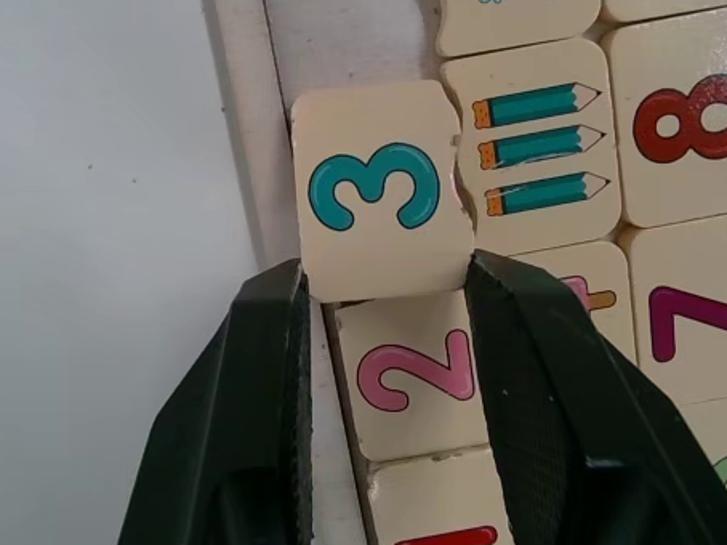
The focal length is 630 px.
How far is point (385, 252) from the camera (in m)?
0.10
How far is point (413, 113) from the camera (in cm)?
10.3
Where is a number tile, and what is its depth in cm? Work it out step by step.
Position in the image: (700, 149)
Edges: (684, 16), (710, 215)
Span in pixels = sqrt((710 - 684)^2 + (215 - 16)^2) = 201 px
Physical span: about 3.5 cm
Distance from the camera = focal length * physical span / span in pixels = 630 * 3.5 / 201 = 11.0 cm
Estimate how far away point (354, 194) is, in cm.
10.1
